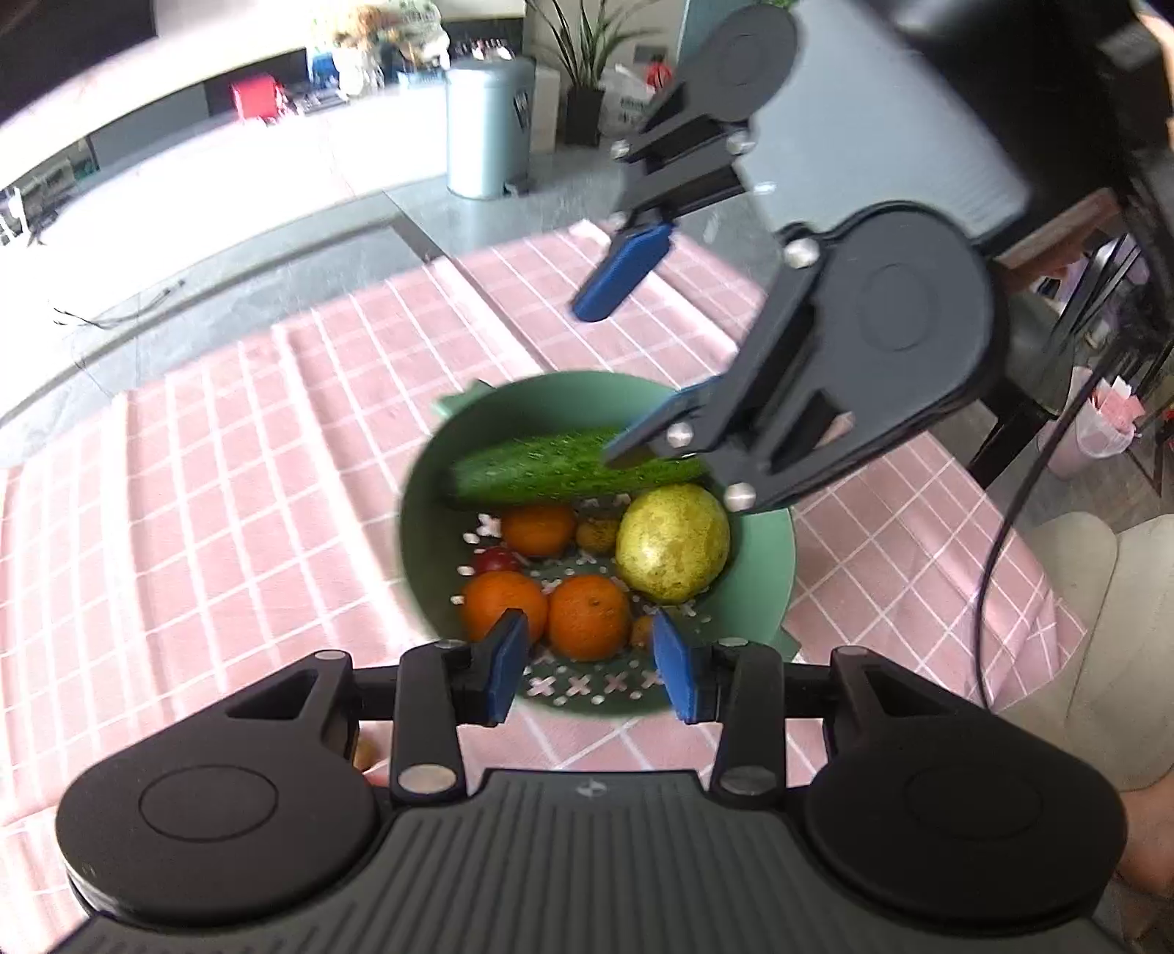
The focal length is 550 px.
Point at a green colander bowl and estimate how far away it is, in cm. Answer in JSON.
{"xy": [412, 514], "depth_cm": 25.0}
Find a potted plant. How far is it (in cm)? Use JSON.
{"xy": [587, 74], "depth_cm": 149.9}
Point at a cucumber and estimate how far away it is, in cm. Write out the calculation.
Location: (557, 466)
Opposite edges: (572, 430), (581, 500)
Apparent size = √((581 − 572)² + (500 − 430)²) = 71 px
Physical size ≈ 3.7 cm
Distance = focal length × physical size ÷ apparent size = 550 × 3.7 ÷ 71 = 28.7 cm
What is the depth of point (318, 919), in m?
0.035
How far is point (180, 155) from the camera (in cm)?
96.7
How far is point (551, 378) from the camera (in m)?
0.301
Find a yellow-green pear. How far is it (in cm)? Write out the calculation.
Location: (672, 543)
Opposite edges: (672, 484), (672, 605)
Apparent size = 605 − 484 = 121 px
Physical size ≈ 6.4 cm
Distance = focal length × physical size ÷ apparent size = 550 × 6.4 ÷ 121 = 29.1 cm
